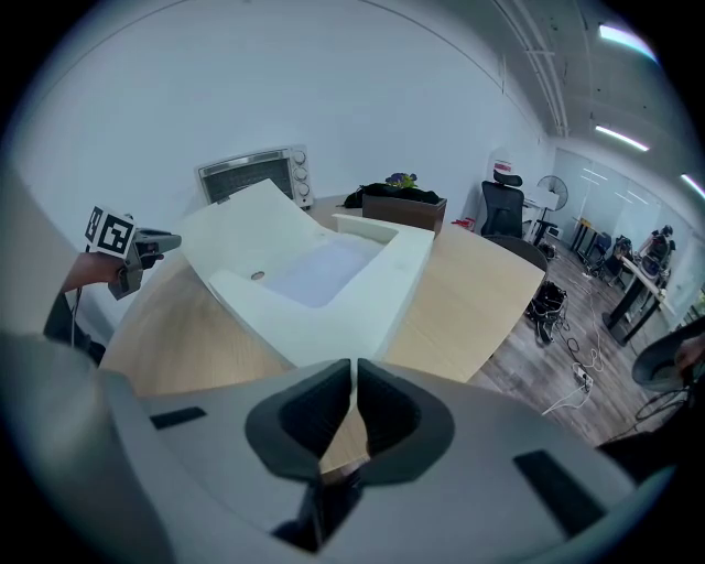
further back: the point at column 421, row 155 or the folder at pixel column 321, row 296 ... the point at column 421, row 155
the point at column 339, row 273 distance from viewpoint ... 29.0 cm
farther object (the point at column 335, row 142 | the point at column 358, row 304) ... the point at column 335, row 142
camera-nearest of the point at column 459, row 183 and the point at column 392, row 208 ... the point at column 392, row 208
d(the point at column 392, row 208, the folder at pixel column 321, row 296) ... 27.9 cm
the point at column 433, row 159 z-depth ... 106.7 cm
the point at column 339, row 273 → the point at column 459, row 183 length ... 176.9 cm
